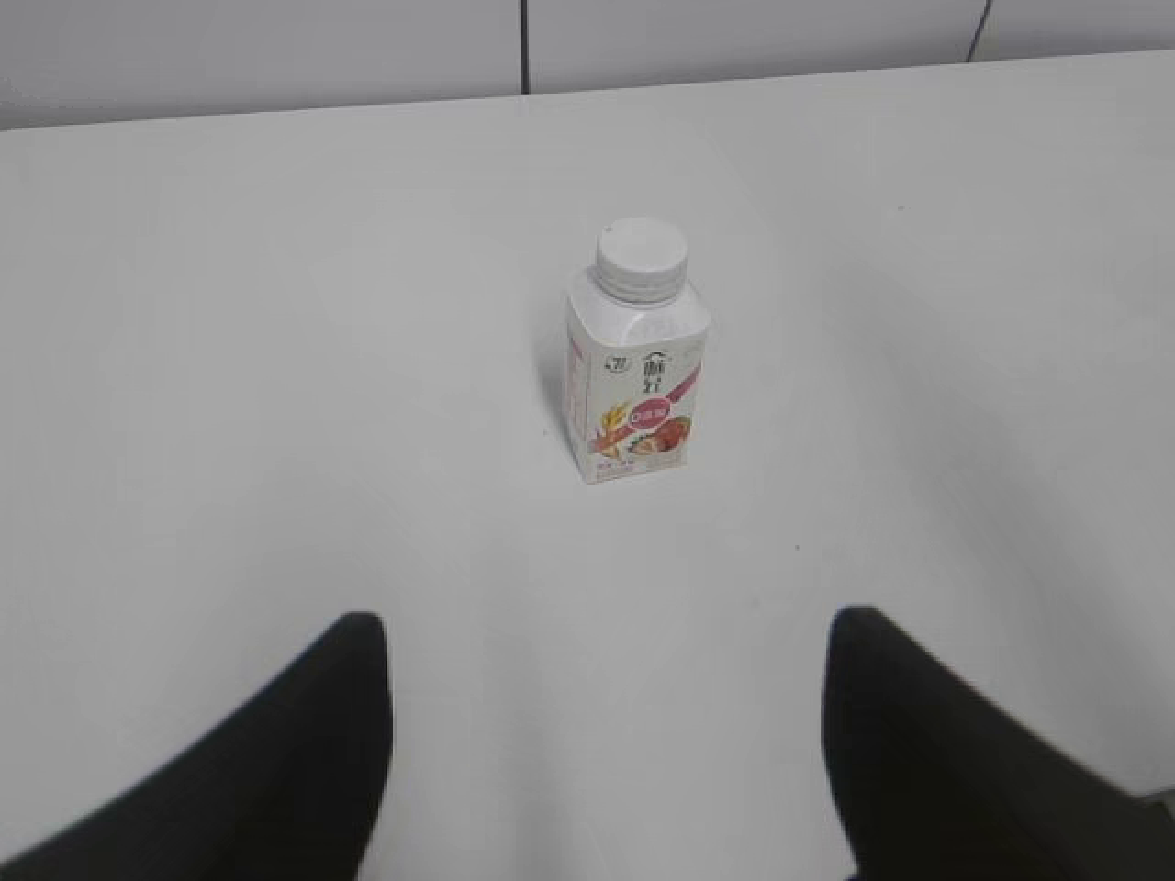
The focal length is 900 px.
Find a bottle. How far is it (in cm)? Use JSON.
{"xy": [634, 390], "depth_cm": 36.3}
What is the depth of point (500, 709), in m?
0.359
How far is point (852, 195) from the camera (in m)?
0.599
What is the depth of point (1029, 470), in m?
0.439
